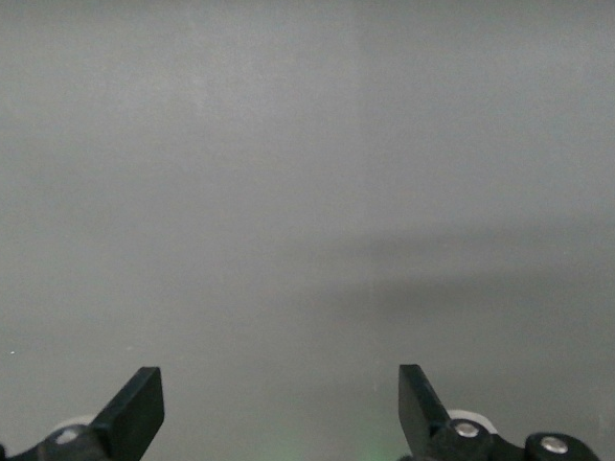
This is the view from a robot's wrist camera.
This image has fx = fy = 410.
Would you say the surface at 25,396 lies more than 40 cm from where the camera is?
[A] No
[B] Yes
B
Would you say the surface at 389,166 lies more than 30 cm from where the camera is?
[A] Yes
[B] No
A
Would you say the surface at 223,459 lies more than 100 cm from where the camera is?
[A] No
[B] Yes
A
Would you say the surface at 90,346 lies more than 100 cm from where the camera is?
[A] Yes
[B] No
B
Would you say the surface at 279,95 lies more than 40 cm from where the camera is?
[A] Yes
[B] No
A
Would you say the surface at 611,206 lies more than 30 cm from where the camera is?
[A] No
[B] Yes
B
